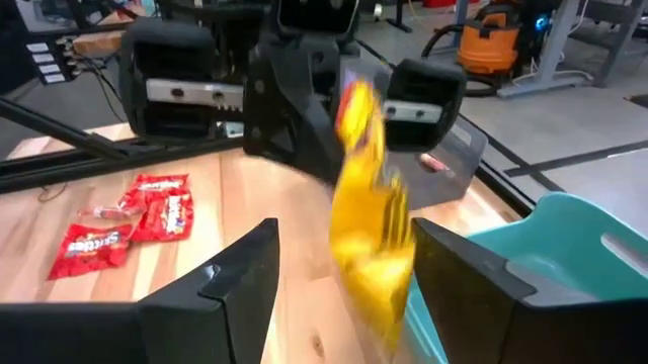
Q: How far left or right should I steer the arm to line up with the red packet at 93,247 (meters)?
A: left 0.28 m
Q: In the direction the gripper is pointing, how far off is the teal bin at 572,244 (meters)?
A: ~0.17 m
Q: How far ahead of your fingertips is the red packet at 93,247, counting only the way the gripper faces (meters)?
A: ~0.24 m
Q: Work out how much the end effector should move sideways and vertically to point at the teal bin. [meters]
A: right 0.23 m, then down 0.11 m
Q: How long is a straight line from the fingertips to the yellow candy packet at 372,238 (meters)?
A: ~0.02 m
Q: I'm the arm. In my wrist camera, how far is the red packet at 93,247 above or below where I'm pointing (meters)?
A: down 0.15 m
